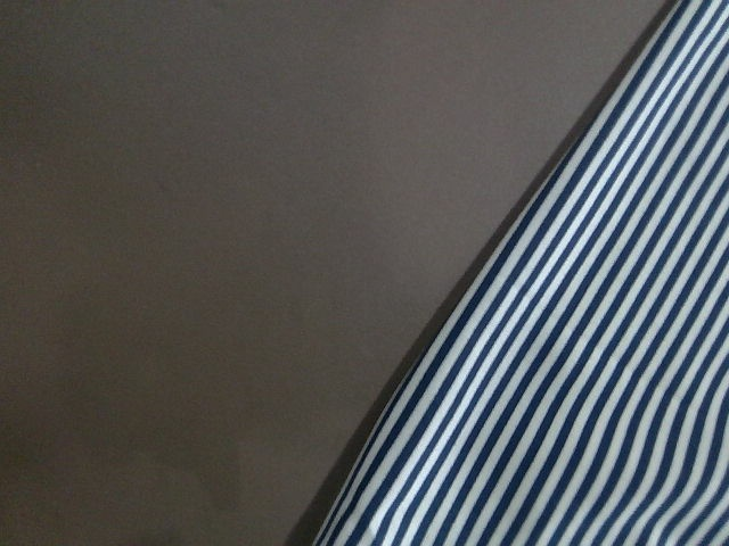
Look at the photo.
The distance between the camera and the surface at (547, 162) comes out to 7.4 inches.
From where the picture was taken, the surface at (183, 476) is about 6.9 inches away.
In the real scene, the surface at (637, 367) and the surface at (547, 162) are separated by 3.0 inches, point to point.
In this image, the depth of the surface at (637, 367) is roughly 7.1 inches.
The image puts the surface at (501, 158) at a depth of 7.4 inches.
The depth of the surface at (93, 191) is 7.1 inches.
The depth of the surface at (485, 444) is 6.9 inches.
